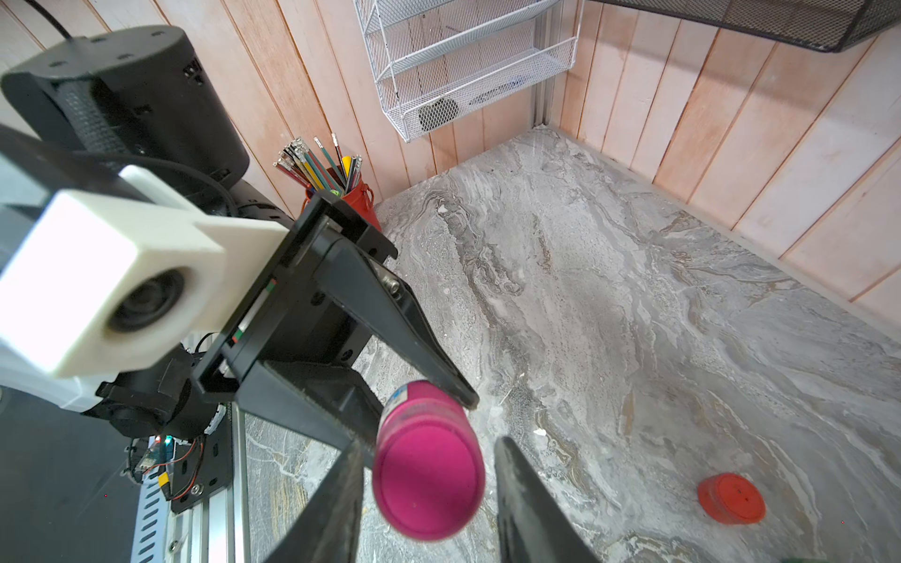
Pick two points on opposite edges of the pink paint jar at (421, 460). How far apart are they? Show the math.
Real size ≈ 3.1 cm
Edge pixels: (374, 460), (483, 460)
Apparent size = 483 - 374 = 109 px
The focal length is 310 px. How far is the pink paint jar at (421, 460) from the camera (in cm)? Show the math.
Depth = focal length × real size / apparent size = 310 × 3.1 / 109 = 8.8 cm
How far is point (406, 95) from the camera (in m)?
0.58
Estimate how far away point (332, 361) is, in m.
0.16
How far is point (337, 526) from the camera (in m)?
0.07
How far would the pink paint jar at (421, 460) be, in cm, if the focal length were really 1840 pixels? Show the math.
Depth = focal length × real size / apparent size = 1840 × 3.1 / 109 = 52.3 cm
